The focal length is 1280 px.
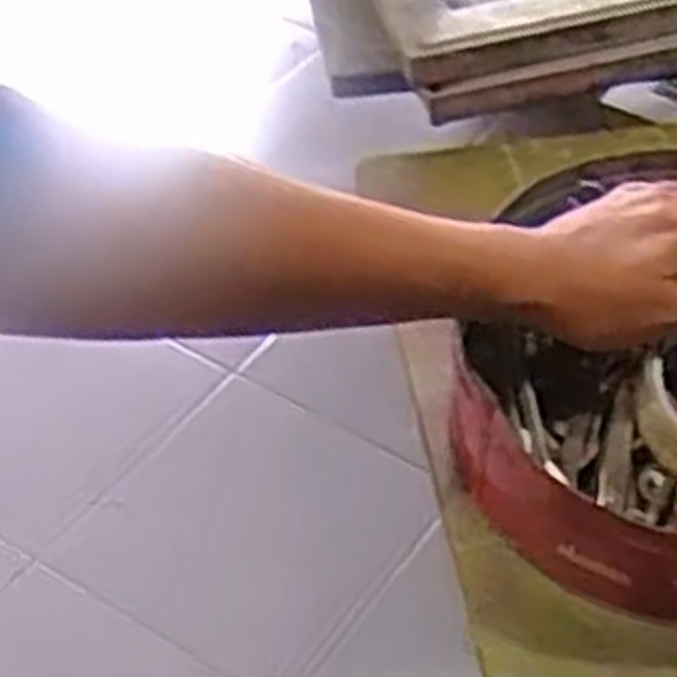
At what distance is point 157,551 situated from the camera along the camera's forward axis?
1.85 metres

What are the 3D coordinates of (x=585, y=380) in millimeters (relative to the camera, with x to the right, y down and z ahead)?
(128, 22, 652)

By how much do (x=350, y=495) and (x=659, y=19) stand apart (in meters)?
1.10

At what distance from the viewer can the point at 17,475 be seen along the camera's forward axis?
6.252 ft

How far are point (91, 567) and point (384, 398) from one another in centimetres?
46.8

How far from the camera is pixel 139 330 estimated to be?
525 mm

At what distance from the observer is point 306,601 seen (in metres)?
1.78

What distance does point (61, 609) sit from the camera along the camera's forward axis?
166.3cm

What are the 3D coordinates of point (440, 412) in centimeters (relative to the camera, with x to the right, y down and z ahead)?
(5.2, 3.8, 64.1)

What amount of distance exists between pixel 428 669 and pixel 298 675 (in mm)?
195

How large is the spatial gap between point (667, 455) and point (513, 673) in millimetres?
134

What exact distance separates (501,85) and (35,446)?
1259 millimetres

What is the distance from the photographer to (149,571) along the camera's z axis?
184.2 cm

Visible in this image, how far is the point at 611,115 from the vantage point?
0.83 meters

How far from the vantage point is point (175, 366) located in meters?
1.92

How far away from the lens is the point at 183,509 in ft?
6.14

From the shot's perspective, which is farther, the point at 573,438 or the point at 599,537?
the point at 573,438

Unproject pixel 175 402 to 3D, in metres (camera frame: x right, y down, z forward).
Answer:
(-0.234, 0.096, 1.925)

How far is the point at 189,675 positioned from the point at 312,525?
0.30 metres
